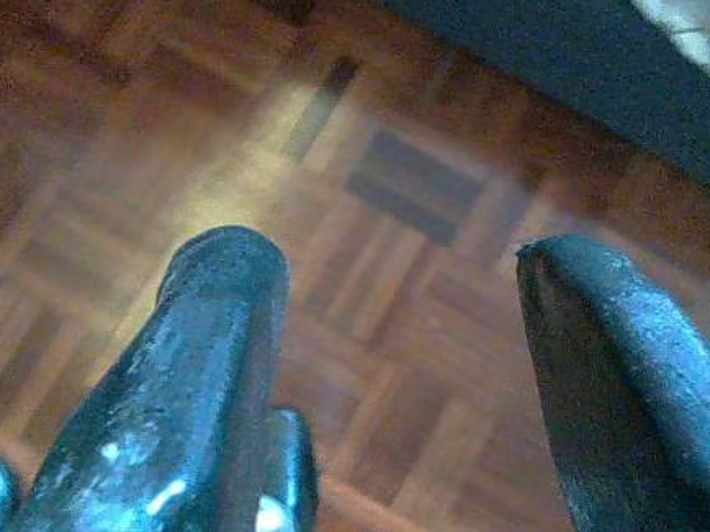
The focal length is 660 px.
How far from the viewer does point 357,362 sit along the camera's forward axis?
690 millimetres

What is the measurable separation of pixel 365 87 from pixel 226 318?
0.660 m

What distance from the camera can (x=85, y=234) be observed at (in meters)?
0.701

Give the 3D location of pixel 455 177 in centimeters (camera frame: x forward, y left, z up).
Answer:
(69.1, -10.7, 9.4)

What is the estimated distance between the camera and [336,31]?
2.309 ft

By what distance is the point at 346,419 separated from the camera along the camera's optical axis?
0.688 metres

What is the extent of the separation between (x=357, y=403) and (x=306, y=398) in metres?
0.052

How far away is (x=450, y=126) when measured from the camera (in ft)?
2.275

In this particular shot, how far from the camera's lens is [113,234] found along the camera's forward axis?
0.700m

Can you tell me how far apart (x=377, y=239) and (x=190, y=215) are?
197 millimetres

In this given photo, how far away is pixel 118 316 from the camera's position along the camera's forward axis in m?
0.694

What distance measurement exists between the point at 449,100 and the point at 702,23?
12.76 inches

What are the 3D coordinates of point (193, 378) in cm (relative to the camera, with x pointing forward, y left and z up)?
(6.3, 1.5, -1.0)

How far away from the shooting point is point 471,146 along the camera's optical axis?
69.2cm

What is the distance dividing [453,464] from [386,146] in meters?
0.334

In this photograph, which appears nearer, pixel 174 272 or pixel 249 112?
pixel 174 272

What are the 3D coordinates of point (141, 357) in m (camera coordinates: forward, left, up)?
(0.066, 0.021, -0.009)

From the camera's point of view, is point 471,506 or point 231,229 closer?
point 231,229

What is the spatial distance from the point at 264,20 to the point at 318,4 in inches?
2.43

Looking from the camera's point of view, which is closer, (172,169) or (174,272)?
(174,272)

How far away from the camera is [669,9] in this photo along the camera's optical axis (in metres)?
0.407
